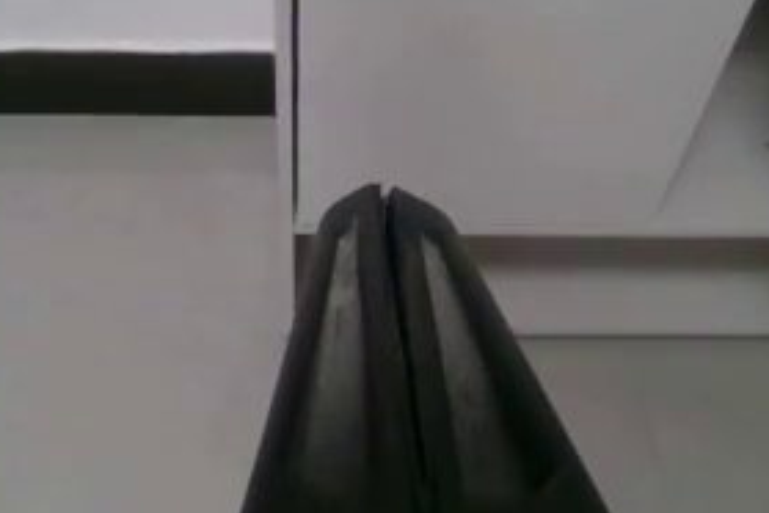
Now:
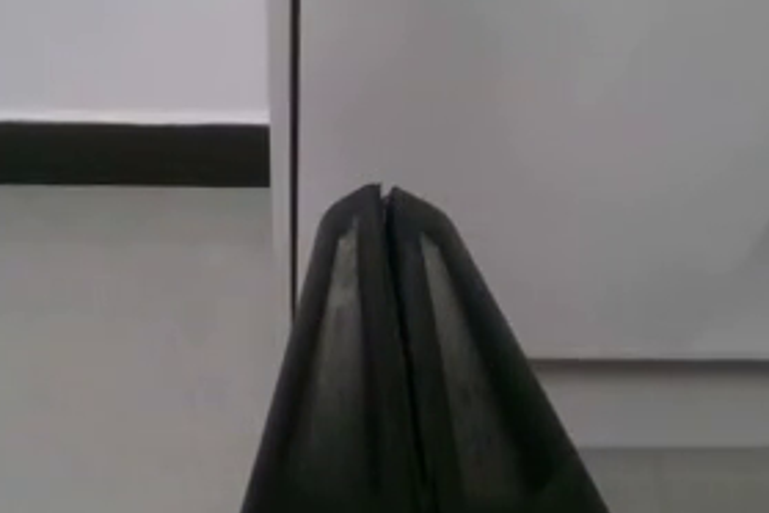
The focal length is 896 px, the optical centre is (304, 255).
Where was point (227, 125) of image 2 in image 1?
[236, 52]
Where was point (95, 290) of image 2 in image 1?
[114, 203]
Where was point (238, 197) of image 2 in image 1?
[246, 124]
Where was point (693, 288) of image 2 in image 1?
[652, 160]
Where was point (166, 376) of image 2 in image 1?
[181, 275]
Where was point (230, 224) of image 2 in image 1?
[238, 152]
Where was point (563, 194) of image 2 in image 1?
[532, 62]
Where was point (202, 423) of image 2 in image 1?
[214, 315]
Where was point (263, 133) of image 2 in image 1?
[267, 59]
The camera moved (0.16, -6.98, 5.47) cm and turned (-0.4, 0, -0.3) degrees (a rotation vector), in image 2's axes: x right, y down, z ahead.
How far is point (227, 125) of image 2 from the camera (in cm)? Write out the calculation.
In image 1: (236, 52)
Lens distortion: small
Without the rotation = (236, 52) rotated by (0.4, 0, 0.3) degrees = (237, 45)
Shift in y = 45 − 125 = -80 px
Pixels from centre = 45 − 255 = -210 px
Depth = (focal length × move down − pixels from centre × move ahead) / shift = (896 × (-6.98) − (-210) × 5.47) / (-80) = (-6254.08 − (-1148.7)) / (-80) = -5105.38 / (-80) = 63.8 cm
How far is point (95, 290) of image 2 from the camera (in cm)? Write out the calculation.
In image 1: (114, 203)
Lens distortion: small
Without the rotation = (114, 203) rotated by (0.4, 0, 0.3) degrees = (114, 196)
Shift in y = 196 − 290 = -94 px
Pixels from centre = 196 − 255 = -59 px
Depth = (focal length × move down − pixels from centre × move ahead) / shift = (896 × (-6.98) − (-59) × 5.47) / (-94) = (-6254.08 − (-322.73)) / (-94) = -5931.35 / (-94) = 63.1 cm
